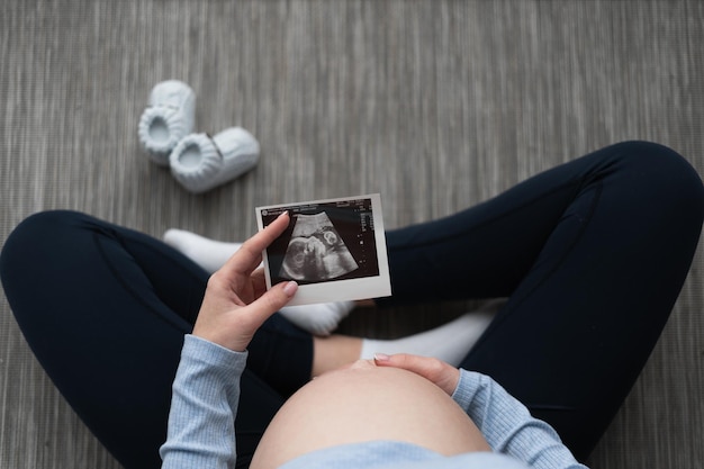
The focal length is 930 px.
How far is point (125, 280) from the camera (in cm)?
84.4
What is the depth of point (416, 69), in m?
1.045
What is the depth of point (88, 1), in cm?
105.8
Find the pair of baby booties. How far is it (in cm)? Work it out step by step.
Position in the image: (189, 146)
Edge pixels: (146, 107), (238, 176)
Apparent span = √((238 − 146)² + (176 − 107)²) = 115 px
True span ≈ 12.4 cm
Distance = focal length × true span ÷ apparent span = 930 × 12.4 ÷ 115 = 100.3 cm
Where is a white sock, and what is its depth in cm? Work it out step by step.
Position in the image: (224, 251)
Edge pixels: (168, 231), (336, 325)
Apparent span = √((336 − 168)² + (325 − 231)²) = 193 px
True span ≈ 19.9 cm
Distance = focal length × true span ÷ apparent span = 930 × 19.9 ÷ 193 = 95.9 cm
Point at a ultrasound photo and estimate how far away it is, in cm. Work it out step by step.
Position in the image: (330, 249)
Edge pixels: (260, 227), (386, 256)
Apparent span = √((386 − 260)² + (256 − 227)²) = 129 px
True span ≈ 11.0 cm
Distance = focal length × true span ÷ apparent span = 930 × 11.0 ÷ 129 = 79.3 cm
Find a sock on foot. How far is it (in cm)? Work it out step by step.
Position in the image: (436, 340)
Edge pixels: (360, 355), (493, 318)
Apparent span = √((493 − 360)² + (355 − 318)²) = 138 px
True span ≈ 13.9 cm
Distance = focal length × true span ÷ apparent span = 930 × 13.9 ÷ 138 = 93.7 cm
